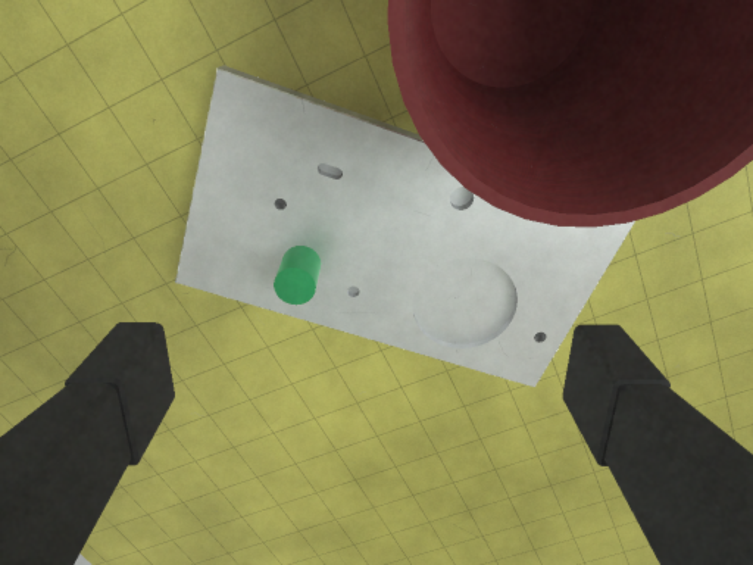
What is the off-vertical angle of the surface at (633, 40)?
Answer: 8 degrees
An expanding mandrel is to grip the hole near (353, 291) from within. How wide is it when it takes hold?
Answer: 0.5 cm
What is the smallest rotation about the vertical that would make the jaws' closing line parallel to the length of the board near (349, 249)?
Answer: 19 degrees
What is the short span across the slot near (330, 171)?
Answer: 0.5 cm
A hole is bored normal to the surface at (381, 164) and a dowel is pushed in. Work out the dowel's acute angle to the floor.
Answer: 90 degrees
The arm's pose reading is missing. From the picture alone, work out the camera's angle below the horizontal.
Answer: 62 degrees
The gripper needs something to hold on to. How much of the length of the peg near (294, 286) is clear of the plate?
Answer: 2.0 cm
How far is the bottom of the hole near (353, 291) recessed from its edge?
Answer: 0.3 cm
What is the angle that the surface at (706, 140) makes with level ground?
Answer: 82 degrees
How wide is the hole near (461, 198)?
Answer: 0.9 cm
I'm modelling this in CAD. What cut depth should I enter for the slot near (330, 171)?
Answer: 0.5 cm
